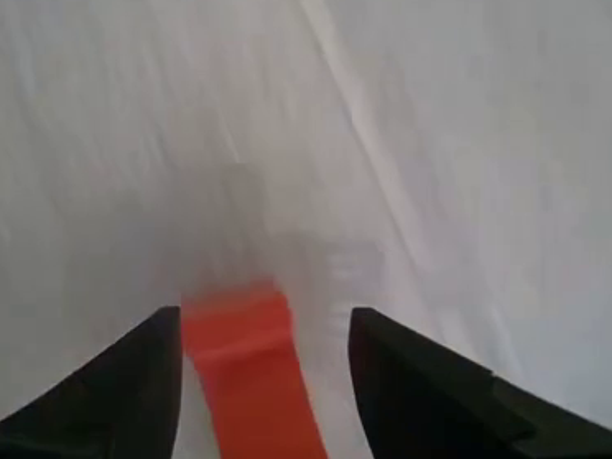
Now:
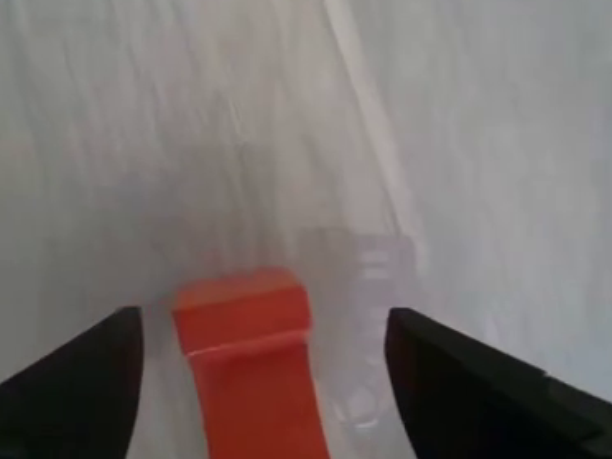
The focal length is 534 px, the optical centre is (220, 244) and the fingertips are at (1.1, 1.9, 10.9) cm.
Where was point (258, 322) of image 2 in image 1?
[251, 324]
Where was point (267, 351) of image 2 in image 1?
[259, 351]
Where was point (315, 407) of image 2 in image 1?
[305, 397]
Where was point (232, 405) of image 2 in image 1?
[234, 398]
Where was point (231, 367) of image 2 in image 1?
[230, 367]
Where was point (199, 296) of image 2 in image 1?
[197, 306]
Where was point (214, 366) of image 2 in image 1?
[215, 367]
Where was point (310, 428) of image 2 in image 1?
[301, 413]
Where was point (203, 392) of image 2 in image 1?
[208, 390]
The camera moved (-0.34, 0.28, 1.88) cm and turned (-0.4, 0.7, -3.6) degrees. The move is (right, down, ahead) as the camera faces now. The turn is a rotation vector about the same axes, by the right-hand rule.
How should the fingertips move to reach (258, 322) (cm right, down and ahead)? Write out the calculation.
Same point in image 1: (251, 324)
Lens distortion: small
With the camera's turn undone = (251, 324) rotated by (0.4, -0.7, 3.6) degrees = (239, 322)
Shift in x = 239 − 258 = -19 px
Pixels from centre = 239 − 220 = 19 px
Depth = (focal length × move right − pixels from centre × move ahead) / shift = (534 × (-0.34) − 19 × 1.88) / (-19) = (-181.56 − 35.72) / (-19) = -217.28 / (-19) = 11.4 cm
Right of the camera = (x − centre x) × depth / focal length = (258 − 220) × 11.4 / 534 = 0.8 cm
Down from the camera = (y − centre y) × depth / focal length = (322 − 244) × 11.4 / 534 = 1.7 cm
From the fingertips = (right, down, depth) − fingertips = (0.8, 1.7, 11.4) − (1.1, 1.9, 10.9) = (-0.3, -0.2, 0.5) cm
Between the fingers? maybe
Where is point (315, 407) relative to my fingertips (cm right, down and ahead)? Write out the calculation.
Same point in image 1: (305, 397)
Lens distortion: small
With the camera's turn undone = (305, 397) rotated by (0.4, -0.7, 3.6) degrees = (289, 398)
Shift in x = 289 − 315 = -26 px
Pixels from centre = 289 − 220 = 69 px
Depth = (focal length × move right − pixels from centre × move ahead) / shift = (534 × (-0.34) − 69 × 1.88) / (-26) = (-181.56 − 129.72) / (-26) = -311.28 / (-26) = 12.0 cm
Right of the camera = (x − centre x) × depth / focal length = (315 − 220) × 12.0 / 534 = 2.1 cm
Down from the camera = (y − centre y) × depth / focal length = (407 − 244) × 12.0 / 534 = 3.7 cm
From the fingertips = (right, down, depth) − fingertips = (2.1, 3.7, 12.0) − (1.1, 1.9, 10.9) = (1.0, 1.8, 1.1) cm
Between the fingers? no
